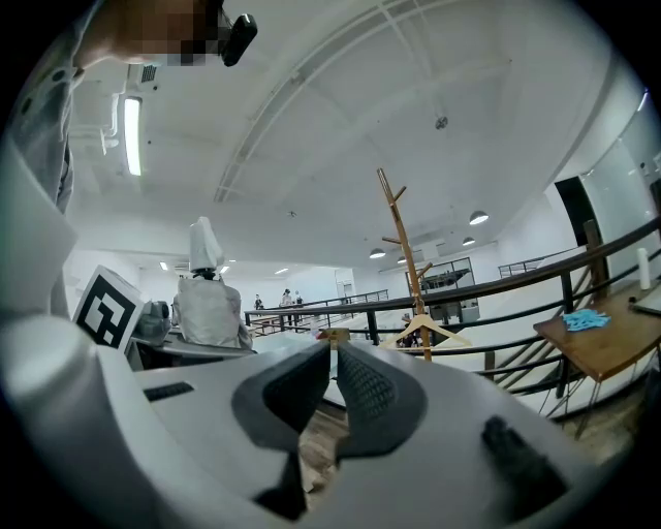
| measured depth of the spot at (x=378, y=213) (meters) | 4.52 |
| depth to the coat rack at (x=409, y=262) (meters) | 0.68 |
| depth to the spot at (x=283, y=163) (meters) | 2.65 |
